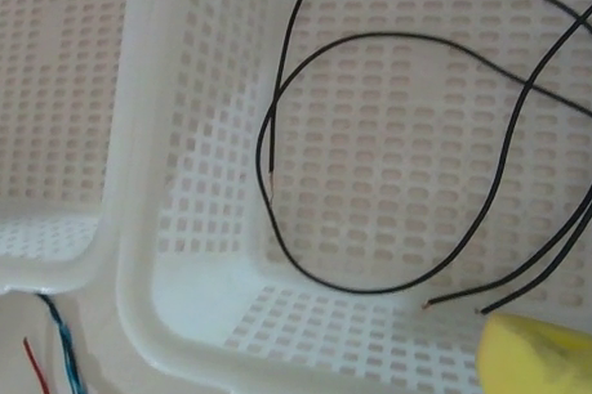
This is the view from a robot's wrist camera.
How far apart are the jaw tips and the white basket near [391, 125] in inches?
=> 9.3
